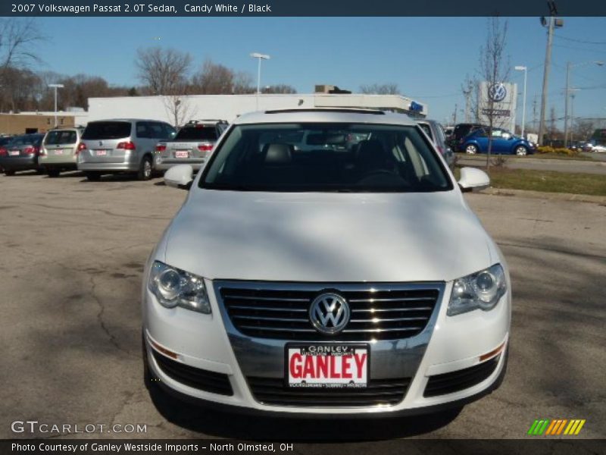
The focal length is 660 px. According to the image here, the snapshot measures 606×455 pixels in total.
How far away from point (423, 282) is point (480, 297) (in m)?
0.33

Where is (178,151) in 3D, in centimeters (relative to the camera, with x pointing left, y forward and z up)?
(322, 1694, 196)

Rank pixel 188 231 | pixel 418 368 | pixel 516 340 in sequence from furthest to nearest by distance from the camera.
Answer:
pixel 516 340, pixel 188 231, pixel 418 368

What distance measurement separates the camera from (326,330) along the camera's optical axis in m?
2.90

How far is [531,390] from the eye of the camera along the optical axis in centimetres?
384

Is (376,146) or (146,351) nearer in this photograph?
(146,351)

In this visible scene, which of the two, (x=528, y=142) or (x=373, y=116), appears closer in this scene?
(x=373, y=116)

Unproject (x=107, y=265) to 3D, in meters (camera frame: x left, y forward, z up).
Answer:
(2.12, 7.12, -0.41)

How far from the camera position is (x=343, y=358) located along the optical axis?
289 cm

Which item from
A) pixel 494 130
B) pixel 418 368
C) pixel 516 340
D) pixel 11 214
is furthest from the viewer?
pixel 494 130

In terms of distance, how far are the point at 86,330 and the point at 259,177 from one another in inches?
69.8

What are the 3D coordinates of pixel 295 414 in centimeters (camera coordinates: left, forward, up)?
(3, 291, -83)

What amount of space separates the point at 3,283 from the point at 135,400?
130 inches

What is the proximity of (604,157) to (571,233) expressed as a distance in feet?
125

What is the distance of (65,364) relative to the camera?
4.21 metres

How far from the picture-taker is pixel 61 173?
2261 centimetres

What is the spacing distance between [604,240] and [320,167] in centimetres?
591

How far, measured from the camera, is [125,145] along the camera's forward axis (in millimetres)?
17766

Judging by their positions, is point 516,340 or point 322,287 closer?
point 322,287

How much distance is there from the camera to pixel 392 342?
291cm

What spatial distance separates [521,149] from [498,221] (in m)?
27.6

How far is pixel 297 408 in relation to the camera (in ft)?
9.58

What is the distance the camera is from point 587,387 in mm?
3902
